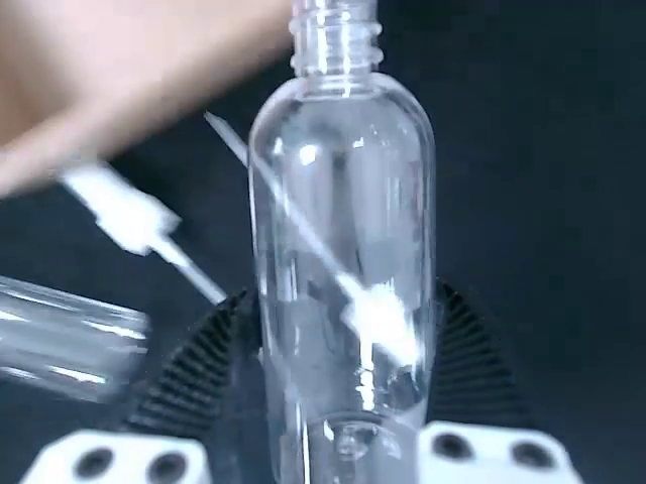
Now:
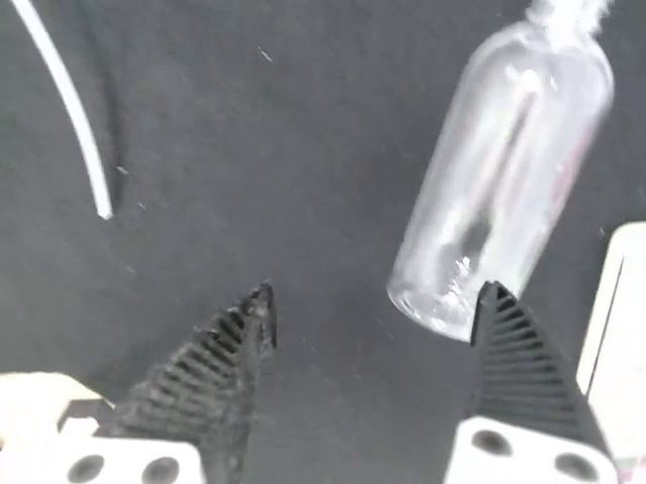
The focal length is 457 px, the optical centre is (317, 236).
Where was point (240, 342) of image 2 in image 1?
on the gripper
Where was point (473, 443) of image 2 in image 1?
on the gripper
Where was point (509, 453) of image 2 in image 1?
on the gripper
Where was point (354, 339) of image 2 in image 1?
hidden
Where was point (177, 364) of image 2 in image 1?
on the gripper
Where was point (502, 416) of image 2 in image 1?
on the gripper
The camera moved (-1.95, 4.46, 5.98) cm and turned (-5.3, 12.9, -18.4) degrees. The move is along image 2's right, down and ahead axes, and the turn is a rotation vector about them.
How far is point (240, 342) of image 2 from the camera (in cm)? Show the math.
Same point in image 1: it moves with the camera, so can't triangulate
Depth ~ 10.6 cm
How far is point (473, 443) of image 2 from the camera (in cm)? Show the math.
Same point in image 1: it moves with the camera, so can't triangulate
Depth ~ 7.5 cm
